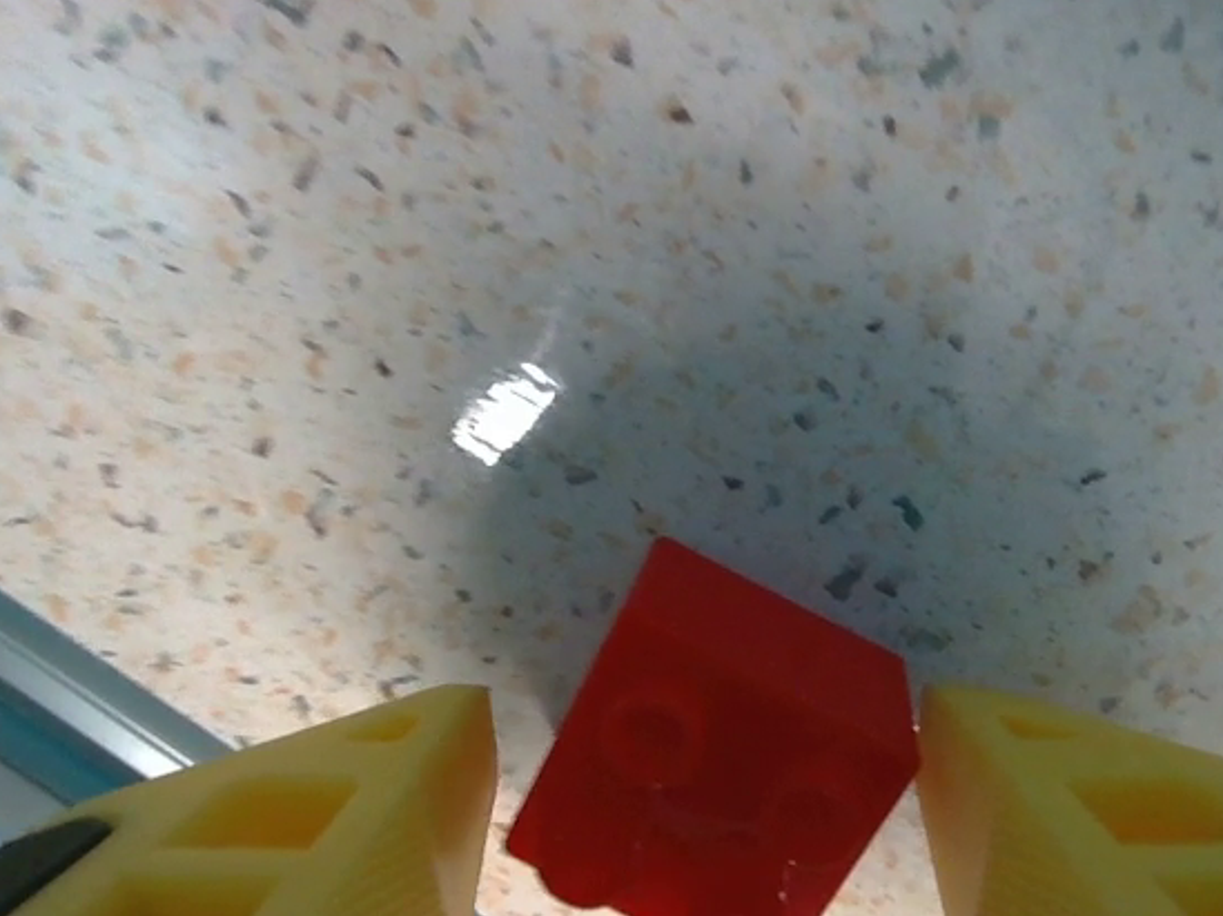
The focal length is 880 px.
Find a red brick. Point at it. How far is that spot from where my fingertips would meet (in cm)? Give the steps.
Where the fingertips would meet: pixel (704, 727), depth ~ 9.3 cm
Red brick: pixel (722, 763), depth ~ 8.2 cm
Ahead = object depth - fingertip depth = 8.2 - 9.3 = -1.1 cm
Right of the fingertips ~ 0.2 cm
Down from the fingertips ~ -0.1 cm
Straight-line distance = sqrt(ahead**2 + right**2 + down**2) = sqrt((-1.1)**2 + 0.2**2 + (-0.1)**2) = 1.1 cm
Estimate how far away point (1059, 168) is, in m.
0.083
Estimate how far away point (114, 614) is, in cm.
11.3
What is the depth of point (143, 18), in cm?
9.4
